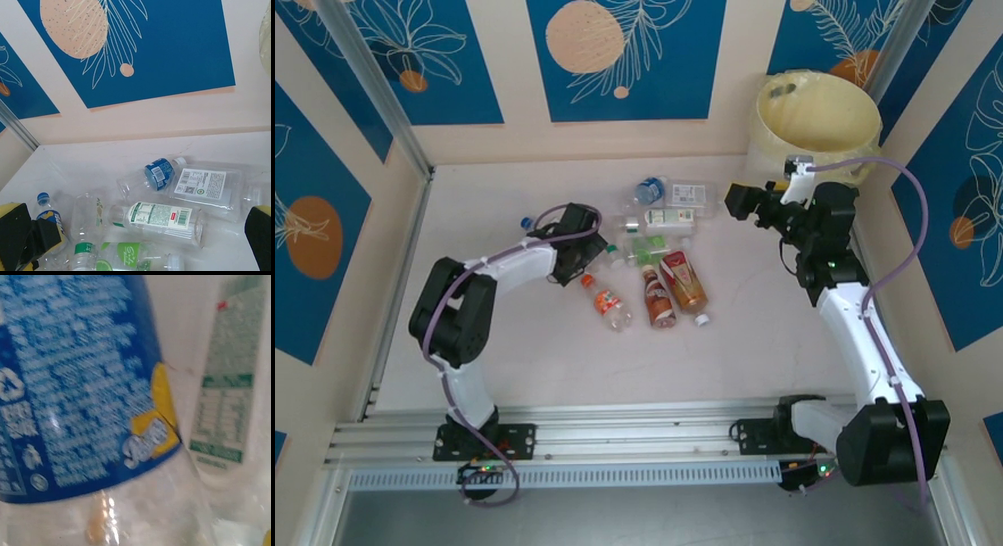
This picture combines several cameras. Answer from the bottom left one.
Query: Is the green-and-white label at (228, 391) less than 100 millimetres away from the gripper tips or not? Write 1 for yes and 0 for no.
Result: 1
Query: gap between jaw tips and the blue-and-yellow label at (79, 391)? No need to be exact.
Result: 5 centimetres
